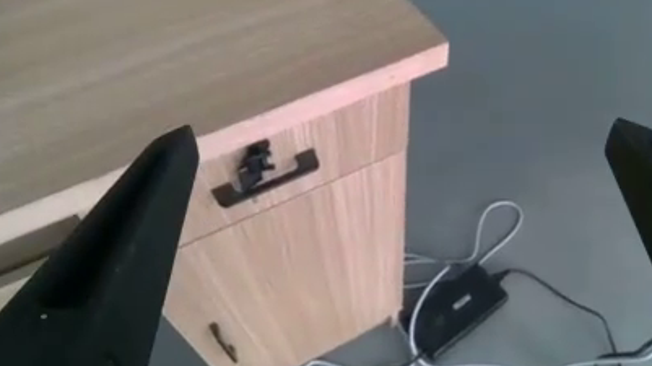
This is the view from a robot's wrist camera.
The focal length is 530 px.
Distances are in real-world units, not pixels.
How far would I have to move to get from the spot at x=18, y=262 to the spot at x=443, y=365 in a straight line? Answer in a sentence.
I'd say 32.1 in.
Need depth of the spot at x=552, y=243 from the camera. Answer in a sentence.
The camera is 47.4 in from the spot at x=552, y=243.
How far off is the spot at x=443, y=365 from whoever took this picture? Answer in a sentence.
Its depth is about 41.5 in.
How much distance separates the camera from the spot at x=563, y=352? Answer in a sentence.
Its depth is about 41.7 in.
Please report the distance between the lens and the spot at x=25, y=261. Tell me briefly.
Somewhere near 19.2 in.
i need the depth for the spot at x=490, y=251
Answer in a sentence.
The depth is 47.1 in.
